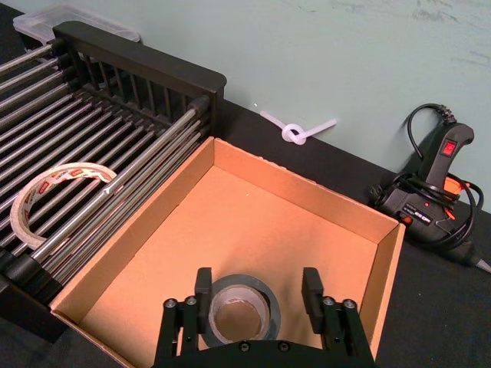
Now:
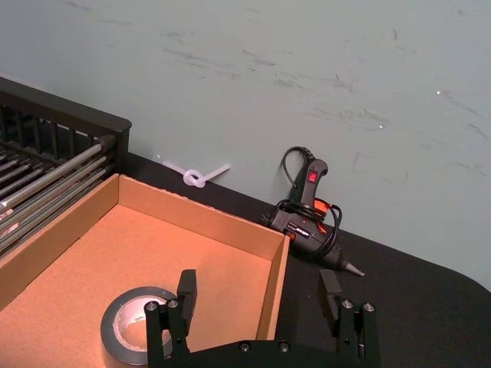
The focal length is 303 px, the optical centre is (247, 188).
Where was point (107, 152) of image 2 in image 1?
[202, 116]
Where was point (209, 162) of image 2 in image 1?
[312, 115]
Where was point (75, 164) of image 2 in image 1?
[171, 134]
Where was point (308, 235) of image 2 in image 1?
[430, 222]
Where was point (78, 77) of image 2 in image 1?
[172, 16]
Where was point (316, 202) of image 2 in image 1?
[447, 181]
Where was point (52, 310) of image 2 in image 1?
[157, 280]
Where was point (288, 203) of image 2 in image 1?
[407, 180]
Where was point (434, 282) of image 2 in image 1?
out of view
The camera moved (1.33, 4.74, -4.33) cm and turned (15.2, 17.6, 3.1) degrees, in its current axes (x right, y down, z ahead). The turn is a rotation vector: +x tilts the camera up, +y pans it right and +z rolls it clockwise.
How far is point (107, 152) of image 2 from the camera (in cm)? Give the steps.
Match in image 1: (202, 116)
Lens distortion: small
Corrected for the turn = (202, 116) rotated by (-15.2, -17.6, -3.1) degrees = (99, 201)
Shift in y = 201 − 152 = 49 px
Pixels from centre = 201 − 188 = 13 px
Depth = (focal length × move down − pixels from centre × move ahead) ÷ shift = (303 × 4.74 − 13 × (-4.33)) ÷ 49 = (1436.22 − (-56.29)) ÷ 49 = 1492.51 ÷ 49 = 30.5 cm
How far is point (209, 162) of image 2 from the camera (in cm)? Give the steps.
Match in image 1: (312, 115)
Lens distortion: small
Corrected for the turn = (312, 115) rotated by (-15.2, -17.6, -3.1) degrees = (215, 197)
Shift in y = 197 − 162 = 35 px
Pixels from centre = 197 − 188 = 9 px
Depth = (focal length × move down − pixels from centre × move ahead) ÷ shift = (303 × 4.74 − 9 × (-4.33)) ÷ 35 = (1436.22 − (-38.97)) ÷ 35 = 1475.19 ÷ 35 = 42.1 cm
